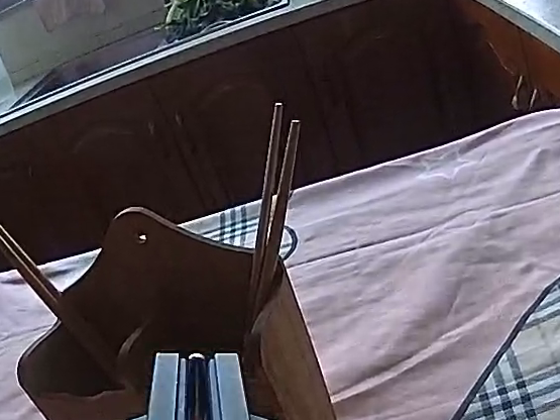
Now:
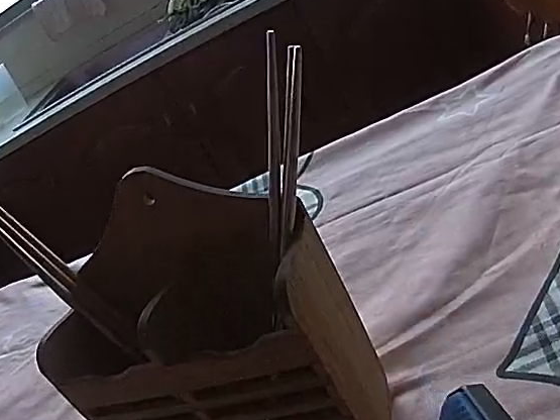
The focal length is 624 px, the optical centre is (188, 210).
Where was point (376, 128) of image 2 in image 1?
[358, 176]
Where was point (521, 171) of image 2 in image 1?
[489, 242]
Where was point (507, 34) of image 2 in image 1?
[495, 90]
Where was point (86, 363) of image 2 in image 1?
[63, 381]
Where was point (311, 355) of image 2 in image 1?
[274, 404]
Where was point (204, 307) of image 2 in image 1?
[179, 344]
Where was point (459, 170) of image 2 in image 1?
[431, 231]
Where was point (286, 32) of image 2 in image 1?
[279, 58]
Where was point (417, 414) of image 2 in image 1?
out of view
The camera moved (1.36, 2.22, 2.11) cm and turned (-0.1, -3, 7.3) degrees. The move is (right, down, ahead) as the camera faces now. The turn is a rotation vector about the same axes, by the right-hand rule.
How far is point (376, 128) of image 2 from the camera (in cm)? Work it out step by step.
Match in image 1: (358, 176)
Lens distortion: too large to triangulate
Estimated depth ≈ 61.4 cm
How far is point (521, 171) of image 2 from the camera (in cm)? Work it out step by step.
Match in image 1: (489, 242)
Lens distortion: too large to triangulate
Estimated depth ≈ 42.8 cm
